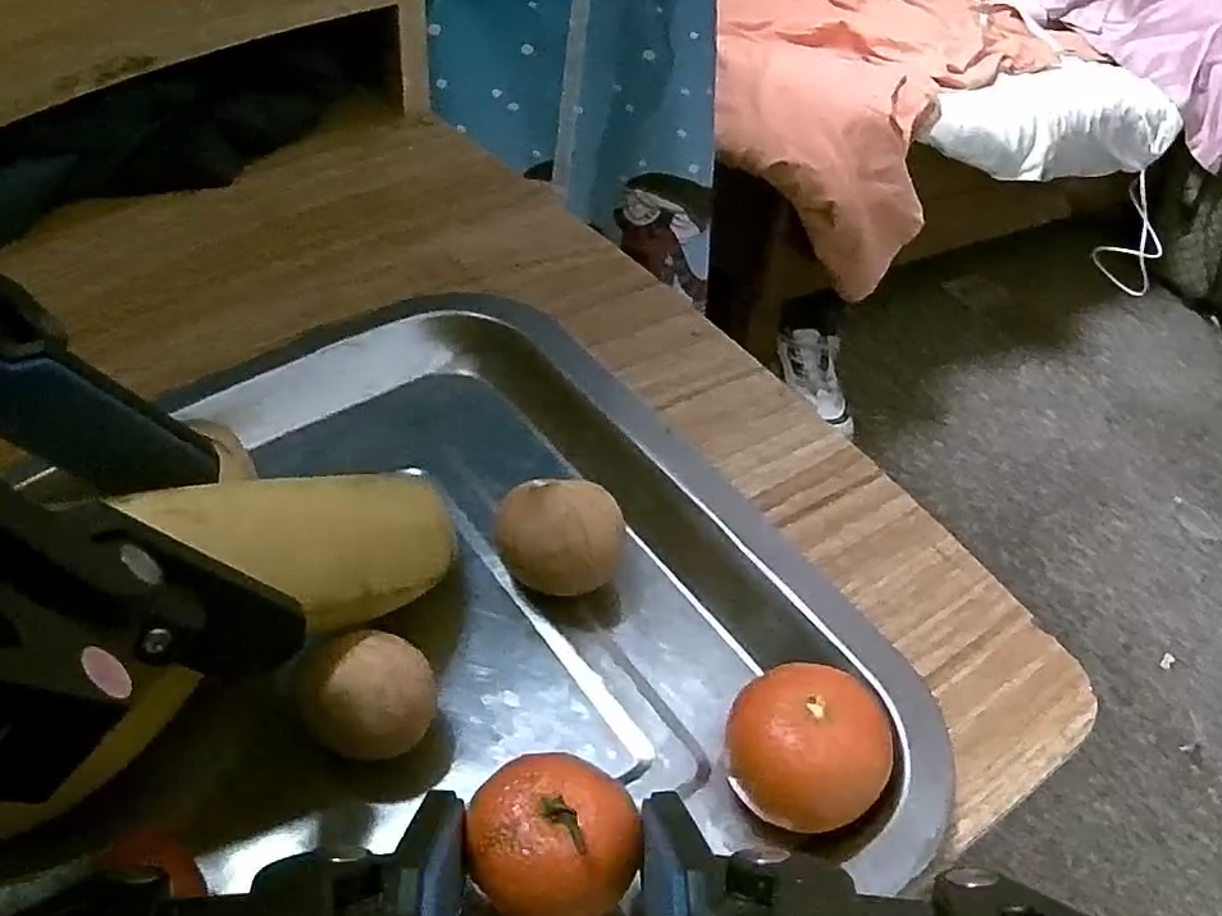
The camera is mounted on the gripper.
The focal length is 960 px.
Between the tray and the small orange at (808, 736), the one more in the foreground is the small orange.
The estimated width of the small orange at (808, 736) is 3cm.
